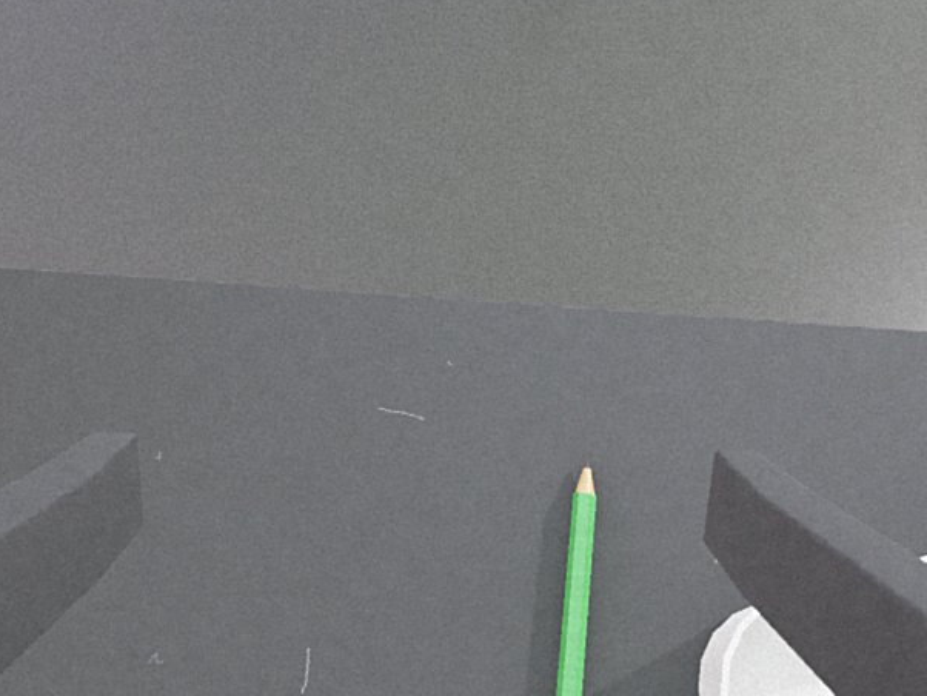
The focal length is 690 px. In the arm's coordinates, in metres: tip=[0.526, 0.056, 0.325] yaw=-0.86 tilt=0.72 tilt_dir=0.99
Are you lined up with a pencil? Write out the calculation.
Pencil: at (576, 588)
Going straight down, the gripper lands at: (541, 605)
Gap right in the image ≈ 0.018 m
Gap up in the image ≈ 0.007 m
Image right, in the arm's axes = (cos(yaw), sin(yaw)) = (cos(-0.86), sin(-0.86)) = (0.652, -0.758)
Image up, in the arm's axes = (-sin(yaw), cos(yaw)) = (0.758, 0.652)
Move = gap right · image right + gap up · image up = 0.018 · (0.652, -0.758) + 0.007 · (0.758, 0.652) = (0.017, -0.009) m
Goal = tip + move = (0.526, 0.056) + (0.017, -0.009) = (0.543, 0.047) m
Distance to move = √(0.017² + (-0.009)²) = 0.019 m
Lined up (within 0.02 m)? 0.019 < 0.02, so yes
